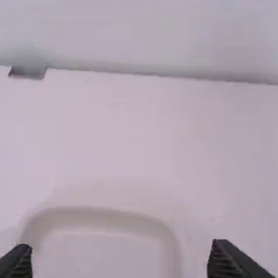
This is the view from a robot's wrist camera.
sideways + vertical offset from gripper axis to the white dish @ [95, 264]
You'd go 0.031 meters to the left and 0.213 meters down.

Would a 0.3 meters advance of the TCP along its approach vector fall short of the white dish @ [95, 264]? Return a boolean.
false

